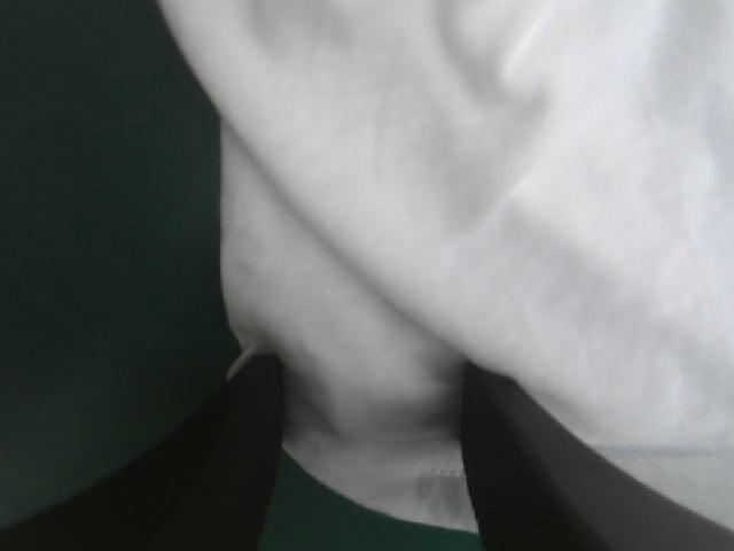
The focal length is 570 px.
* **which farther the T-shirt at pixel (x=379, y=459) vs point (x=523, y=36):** T-shirt at pixel (x=379, y=459)
